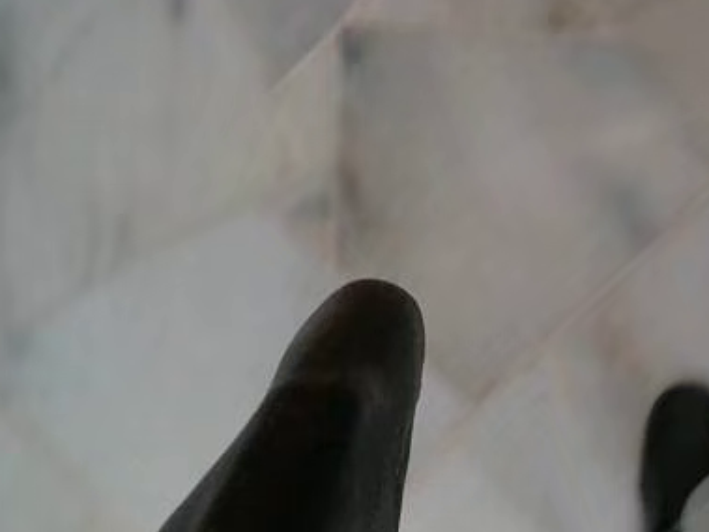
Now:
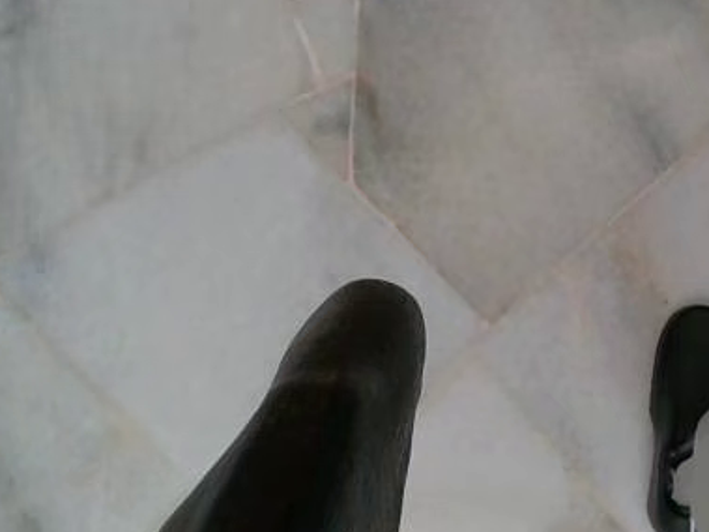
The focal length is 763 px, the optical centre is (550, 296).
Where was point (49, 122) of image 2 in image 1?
[31, 210]
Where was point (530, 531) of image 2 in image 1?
out of view
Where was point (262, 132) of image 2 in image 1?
[244, 216]
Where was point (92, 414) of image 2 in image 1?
[69, 504]
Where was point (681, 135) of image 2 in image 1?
[660, 214]
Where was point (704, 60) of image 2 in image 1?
[680, 140]
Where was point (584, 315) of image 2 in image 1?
[568, 395]
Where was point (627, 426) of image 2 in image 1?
[613, 506]
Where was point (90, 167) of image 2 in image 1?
[71, 254]
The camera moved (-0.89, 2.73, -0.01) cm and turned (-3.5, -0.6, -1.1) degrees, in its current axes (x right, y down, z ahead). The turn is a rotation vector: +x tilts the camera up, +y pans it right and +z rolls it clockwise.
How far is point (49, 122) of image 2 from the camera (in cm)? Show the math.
Same point in image 1: (31, 210)
Lens distortion: small
Without the rotation = (31, 210) rotated by (3.5, 0.6, 1.1) degrees = (40, 153)
Shift in y = 153 - 122 = 31 px
Pixels from centre = 153 - 296 = -143 px
Depth = (focal length * move down - pixels from centre * move ahead) / shift = (763 * 2.73 - (-143) * (-0.01)) / 31 = (2082.99 - 1.43) / 31 = 2081.56 / 31 = 67.1 cm
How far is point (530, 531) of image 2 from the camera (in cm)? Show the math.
Same point in image 1: out of view, so can't triangulate
Depth ~ 64.4 cm
